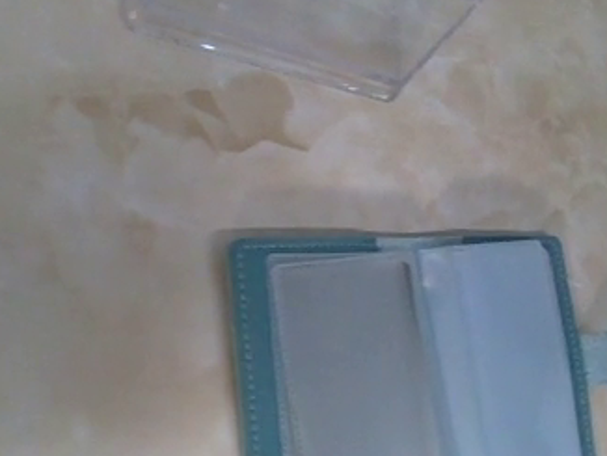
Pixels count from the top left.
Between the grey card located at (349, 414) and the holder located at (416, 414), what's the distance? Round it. The distance is about 3 centimeters.
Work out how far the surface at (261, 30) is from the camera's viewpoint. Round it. 25 centimeters.
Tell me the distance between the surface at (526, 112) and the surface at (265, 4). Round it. ~13 centimeters
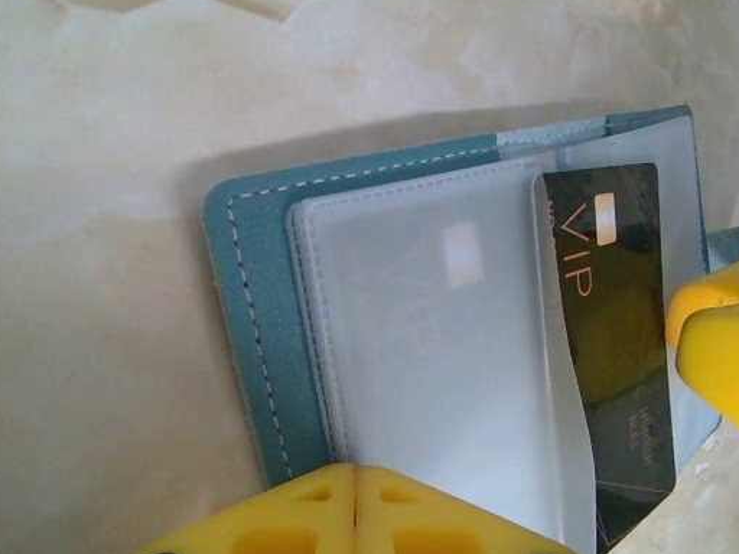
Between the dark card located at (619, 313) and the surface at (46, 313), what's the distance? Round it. The distance is about 11 centimeters.
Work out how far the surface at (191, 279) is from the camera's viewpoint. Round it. 8 centimeters.
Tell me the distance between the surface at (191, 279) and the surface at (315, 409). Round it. ~3 centimeters
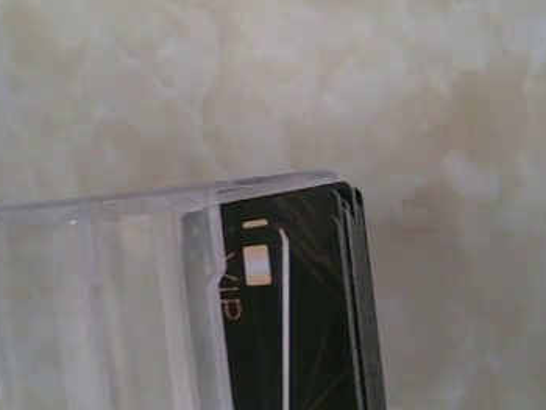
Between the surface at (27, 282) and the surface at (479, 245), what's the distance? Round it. The distance is about 17 centimeters.
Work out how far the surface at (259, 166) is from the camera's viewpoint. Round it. 23 centimeters.
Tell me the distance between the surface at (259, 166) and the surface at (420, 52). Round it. ~8 centimeters
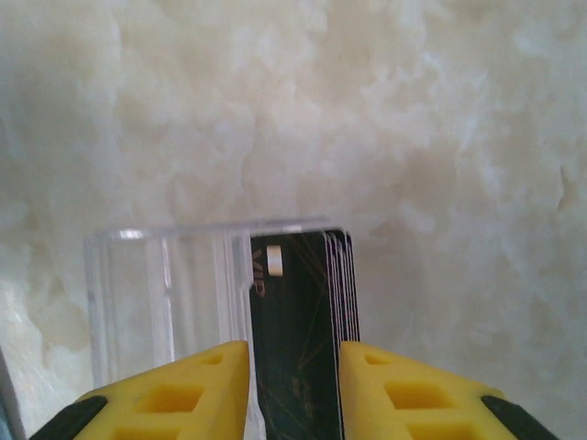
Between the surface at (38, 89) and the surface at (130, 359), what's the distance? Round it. The distance is about 15 centimeters.
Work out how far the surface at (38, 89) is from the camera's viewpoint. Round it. 19 centimeters.
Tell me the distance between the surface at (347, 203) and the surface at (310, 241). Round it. ~8 centimeters
